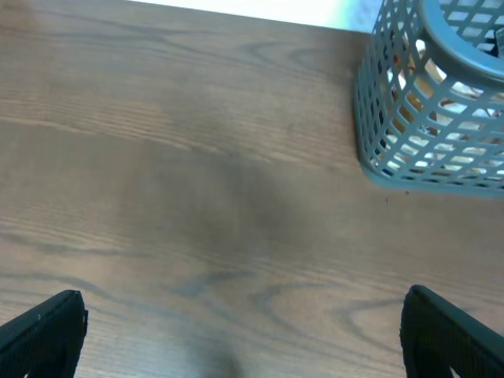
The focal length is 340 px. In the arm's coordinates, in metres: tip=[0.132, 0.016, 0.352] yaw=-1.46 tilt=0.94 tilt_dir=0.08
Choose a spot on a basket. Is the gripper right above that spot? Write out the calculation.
Basket: at (456, 105)
Spot straight below the gripper: (207, 355)
Gap right in the picture ≈ 0.255 m
Gap up in the picture ≈ 0.234 m
Picture right, in the arm's axes = (cos(yaw), sin(yaw)) = (cos(-1.46), sin(-1.46)) = (0.111, -0.994)
Picture up, in the arm's axes = (-sin(yaw), cos(yaw)) = (0.994, 0.111)
Move = gap right × picture right + gap up × picture up = 0.255 × (0.111, -0.994) + 0.234 × (0.994, 0.111) = (0.261, -0.227) m
Target = tip + move = (0.132, 0.016) + (0.261, -0.227) = (0.393, -0.211) m
Distance to move = √(0.261² + (-0.227)²) = 0.346 m
Lined up (within 0.02 m)? 0.346 ≥ 0.02, so no
